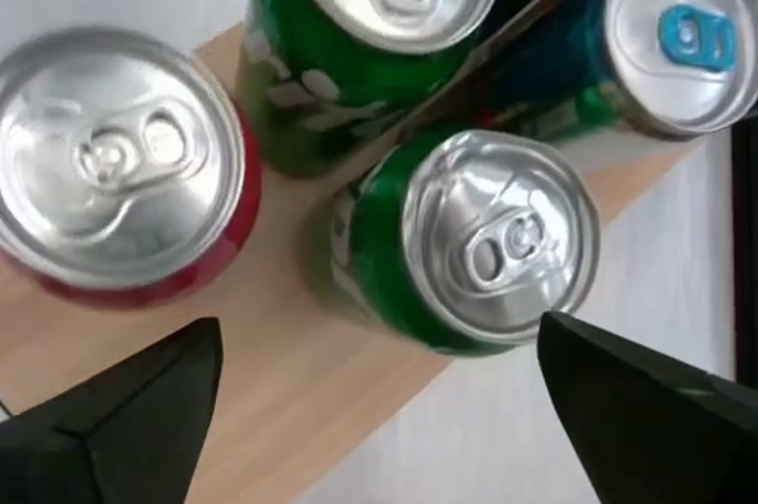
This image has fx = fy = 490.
Operator: Would shifting the gripper slightly leftward, as seen by the camera, bring it nearer to the red can at (100, 160)?
Robot: Yes
Operator: Sweeping a ruler's edge top-to-bottom across the picture, which object does it meet first, the red can at (100, 160) or the green can at (493, 249)?
Robot: The red can
Operator: From the camera's view, is it untrue that the green can at (493, 249) is not to the left of the red can at (100, 160)?
Robot: No
